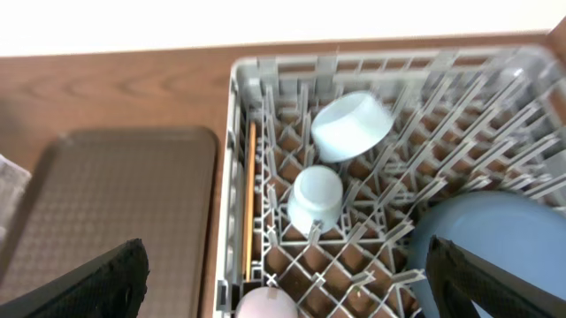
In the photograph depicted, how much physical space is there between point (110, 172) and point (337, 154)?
1.224ft

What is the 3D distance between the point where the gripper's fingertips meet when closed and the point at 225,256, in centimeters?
24.0

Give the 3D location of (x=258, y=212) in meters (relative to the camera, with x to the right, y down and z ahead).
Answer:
(-0.032, 0.082, 0.427)

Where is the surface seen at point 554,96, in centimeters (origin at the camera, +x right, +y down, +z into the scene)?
(41.3, -9.2, 42.8)

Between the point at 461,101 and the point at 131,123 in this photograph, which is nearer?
the point at 461,101

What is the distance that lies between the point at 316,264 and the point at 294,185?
0.436 feet

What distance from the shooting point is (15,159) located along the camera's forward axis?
1.623ft

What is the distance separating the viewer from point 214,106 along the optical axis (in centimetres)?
53.2

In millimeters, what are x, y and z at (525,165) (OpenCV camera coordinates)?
(379, 12, 439)

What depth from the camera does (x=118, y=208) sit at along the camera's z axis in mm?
446

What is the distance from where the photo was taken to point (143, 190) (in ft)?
1.504

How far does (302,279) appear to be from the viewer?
1.269 feet

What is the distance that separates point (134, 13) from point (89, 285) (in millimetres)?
607

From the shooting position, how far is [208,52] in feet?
1.961

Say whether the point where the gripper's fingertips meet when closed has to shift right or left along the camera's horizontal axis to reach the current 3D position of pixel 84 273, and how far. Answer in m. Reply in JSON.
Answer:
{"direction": "left", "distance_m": 0.047}

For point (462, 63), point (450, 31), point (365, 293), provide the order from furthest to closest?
point (450, 31)
point (462, 63)
point (365, 293)

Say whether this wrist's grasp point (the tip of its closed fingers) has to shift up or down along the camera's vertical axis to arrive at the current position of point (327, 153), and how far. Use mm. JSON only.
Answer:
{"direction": "up", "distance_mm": 41}

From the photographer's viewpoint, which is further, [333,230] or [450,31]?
[450,31]

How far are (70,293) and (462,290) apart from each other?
0.322 ft

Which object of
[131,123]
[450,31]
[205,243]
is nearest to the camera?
[205,243]

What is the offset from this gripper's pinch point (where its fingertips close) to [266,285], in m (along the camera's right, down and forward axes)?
(-0.018, 0.134, 0.283)

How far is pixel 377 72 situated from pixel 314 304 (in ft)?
1.184

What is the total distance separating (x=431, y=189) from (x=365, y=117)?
12.6cm

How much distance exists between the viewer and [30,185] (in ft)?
1.508

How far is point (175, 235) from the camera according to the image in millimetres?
422

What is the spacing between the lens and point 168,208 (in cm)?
44.2

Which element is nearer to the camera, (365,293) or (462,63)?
(365,293)
